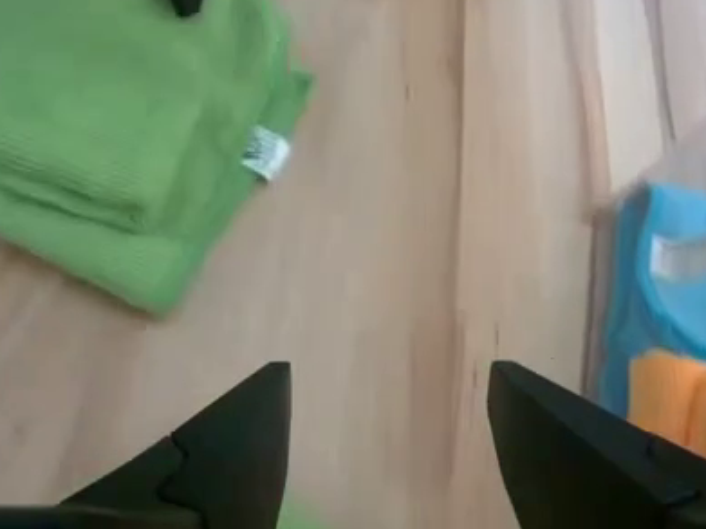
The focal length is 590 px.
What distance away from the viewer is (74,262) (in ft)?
0.628

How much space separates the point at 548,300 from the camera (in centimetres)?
27.6

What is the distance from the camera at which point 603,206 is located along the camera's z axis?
1.030ft

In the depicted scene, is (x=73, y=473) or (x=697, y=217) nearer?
(x=73, y=473)

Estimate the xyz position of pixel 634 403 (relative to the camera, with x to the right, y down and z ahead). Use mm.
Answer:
(111, 55, 230)

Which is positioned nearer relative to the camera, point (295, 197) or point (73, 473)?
point (73, 473)

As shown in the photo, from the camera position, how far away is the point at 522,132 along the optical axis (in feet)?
1.026

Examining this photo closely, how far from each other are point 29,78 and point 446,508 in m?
0.204

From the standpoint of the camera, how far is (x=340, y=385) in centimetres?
22.2

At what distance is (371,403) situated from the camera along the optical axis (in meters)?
0.224

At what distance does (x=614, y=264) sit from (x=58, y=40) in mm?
256

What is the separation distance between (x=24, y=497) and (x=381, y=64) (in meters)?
0.237

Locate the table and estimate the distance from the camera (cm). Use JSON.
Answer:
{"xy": [376, 426], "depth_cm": 22.1}

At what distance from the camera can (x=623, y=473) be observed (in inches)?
2.57

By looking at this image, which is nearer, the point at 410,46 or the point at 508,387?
the point at 508,387

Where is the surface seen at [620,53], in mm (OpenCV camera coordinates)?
(166, -131, 371)

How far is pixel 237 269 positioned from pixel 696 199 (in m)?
0.228

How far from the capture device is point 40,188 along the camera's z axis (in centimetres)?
18.2
